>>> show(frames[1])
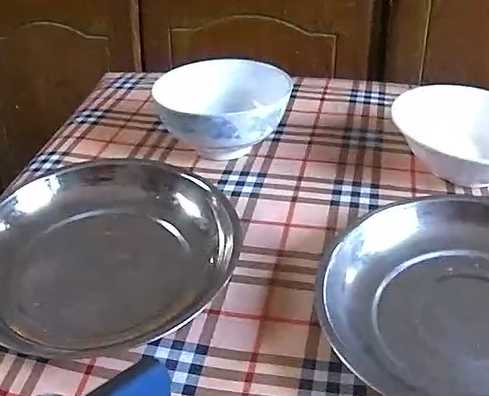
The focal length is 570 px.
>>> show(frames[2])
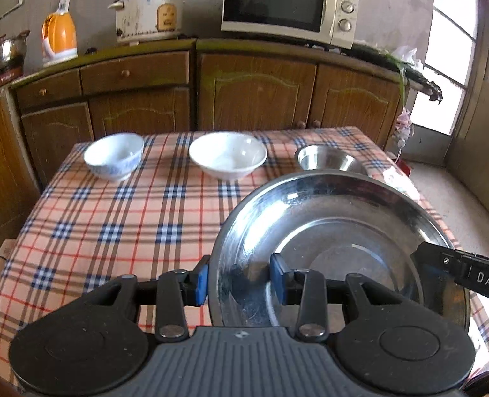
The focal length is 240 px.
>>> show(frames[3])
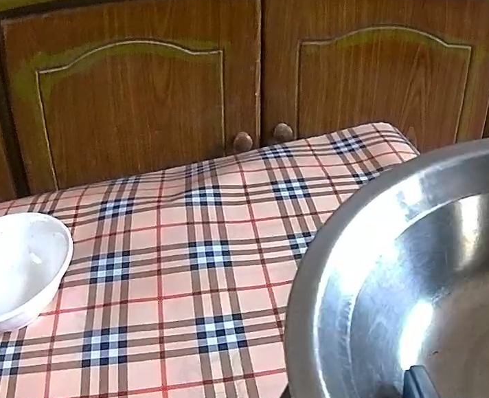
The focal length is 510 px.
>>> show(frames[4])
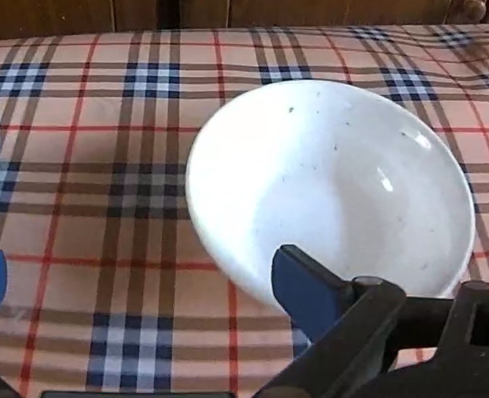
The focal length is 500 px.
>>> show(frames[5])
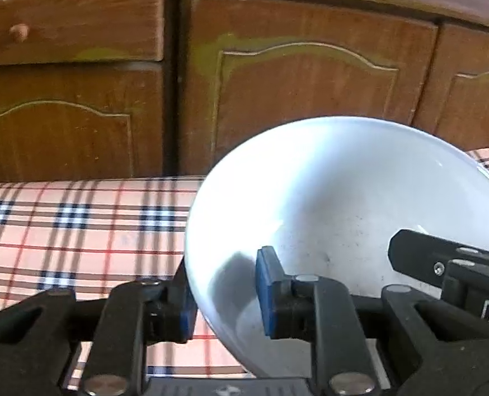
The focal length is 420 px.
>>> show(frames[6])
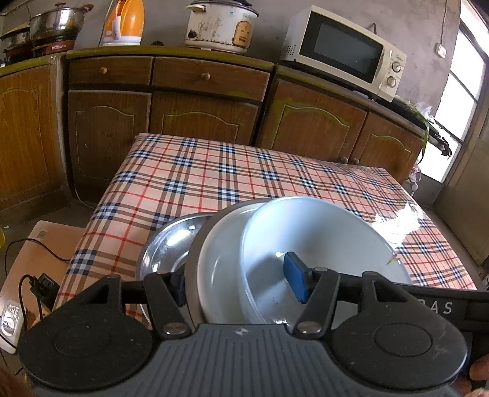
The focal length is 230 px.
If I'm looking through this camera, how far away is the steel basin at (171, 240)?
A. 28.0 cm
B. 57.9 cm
A
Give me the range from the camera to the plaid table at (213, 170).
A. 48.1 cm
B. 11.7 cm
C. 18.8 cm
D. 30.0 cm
A
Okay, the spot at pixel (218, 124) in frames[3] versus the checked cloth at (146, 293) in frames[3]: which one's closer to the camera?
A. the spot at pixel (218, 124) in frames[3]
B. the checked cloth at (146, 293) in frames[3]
B
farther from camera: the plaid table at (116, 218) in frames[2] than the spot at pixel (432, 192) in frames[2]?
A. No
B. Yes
A
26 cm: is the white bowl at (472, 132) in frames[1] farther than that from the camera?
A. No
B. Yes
B
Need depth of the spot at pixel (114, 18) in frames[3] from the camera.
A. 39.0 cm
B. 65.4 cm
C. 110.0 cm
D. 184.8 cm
B
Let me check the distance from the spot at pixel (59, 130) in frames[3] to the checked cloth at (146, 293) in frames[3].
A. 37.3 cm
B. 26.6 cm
A
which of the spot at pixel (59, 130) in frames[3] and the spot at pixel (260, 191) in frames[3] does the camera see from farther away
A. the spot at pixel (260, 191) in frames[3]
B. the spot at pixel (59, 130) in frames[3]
B
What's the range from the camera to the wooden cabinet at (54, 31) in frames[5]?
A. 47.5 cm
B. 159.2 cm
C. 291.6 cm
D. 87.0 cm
A
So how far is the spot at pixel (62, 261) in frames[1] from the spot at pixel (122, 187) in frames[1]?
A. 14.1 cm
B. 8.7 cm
B
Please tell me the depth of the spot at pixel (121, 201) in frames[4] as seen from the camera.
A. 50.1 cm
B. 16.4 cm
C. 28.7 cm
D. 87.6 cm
C
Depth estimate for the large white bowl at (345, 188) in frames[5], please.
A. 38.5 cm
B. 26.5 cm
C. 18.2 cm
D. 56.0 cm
C
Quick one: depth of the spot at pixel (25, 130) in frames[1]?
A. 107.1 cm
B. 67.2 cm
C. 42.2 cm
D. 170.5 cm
A
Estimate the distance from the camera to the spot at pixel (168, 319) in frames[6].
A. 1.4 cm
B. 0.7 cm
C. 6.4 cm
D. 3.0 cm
C
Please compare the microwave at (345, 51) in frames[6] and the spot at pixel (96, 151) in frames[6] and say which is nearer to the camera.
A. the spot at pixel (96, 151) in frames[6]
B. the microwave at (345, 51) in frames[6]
B
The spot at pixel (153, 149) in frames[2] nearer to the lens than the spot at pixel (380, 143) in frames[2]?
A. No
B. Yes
B
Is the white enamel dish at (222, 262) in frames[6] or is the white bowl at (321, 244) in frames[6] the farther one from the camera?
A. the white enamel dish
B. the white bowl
B
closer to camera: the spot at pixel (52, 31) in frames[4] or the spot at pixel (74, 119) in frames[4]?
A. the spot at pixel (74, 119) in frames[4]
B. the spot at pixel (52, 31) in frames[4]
A
